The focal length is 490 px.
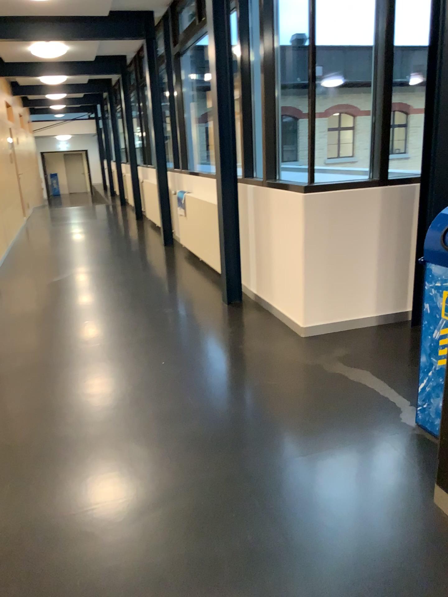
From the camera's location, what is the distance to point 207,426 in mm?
2594

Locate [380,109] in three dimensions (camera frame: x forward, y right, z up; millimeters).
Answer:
(3438, 1095, 1269)

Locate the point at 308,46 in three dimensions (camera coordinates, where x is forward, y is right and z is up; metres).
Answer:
(3.31, 0.57, 1.64)

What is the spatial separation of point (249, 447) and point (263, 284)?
212cm

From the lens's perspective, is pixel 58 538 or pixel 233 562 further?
pixel 58 538

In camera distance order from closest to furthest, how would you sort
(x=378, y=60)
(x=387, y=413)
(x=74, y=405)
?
(x=387, y=413), (x=74, y=405), (x=378, y=60)

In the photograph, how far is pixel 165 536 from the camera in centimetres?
186

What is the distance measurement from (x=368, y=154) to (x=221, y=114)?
131 cm

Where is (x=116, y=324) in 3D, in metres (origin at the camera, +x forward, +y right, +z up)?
(4.17, -0.90, -0.27)

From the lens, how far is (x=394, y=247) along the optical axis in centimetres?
376

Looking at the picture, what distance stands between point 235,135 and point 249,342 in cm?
178

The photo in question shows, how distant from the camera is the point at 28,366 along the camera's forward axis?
3.48m

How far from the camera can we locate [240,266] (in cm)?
460

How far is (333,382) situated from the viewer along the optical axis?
9.85 feet

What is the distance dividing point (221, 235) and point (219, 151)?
73 cm

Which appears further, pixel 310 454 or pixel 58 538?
pixel 310 454

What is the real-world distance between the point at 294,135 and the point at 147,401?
285cm

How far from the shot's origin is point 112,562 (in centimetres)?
176

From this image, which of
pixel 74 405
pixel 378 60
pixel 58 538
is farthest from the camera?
pixel 378 60

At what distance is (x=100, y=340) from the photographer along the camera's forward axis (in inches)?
151

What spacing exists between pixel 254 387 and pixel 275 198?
1538 millimetres

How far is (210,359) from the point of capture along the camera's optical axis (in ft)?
11.3

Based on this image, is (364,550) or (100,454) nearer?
(364,550)
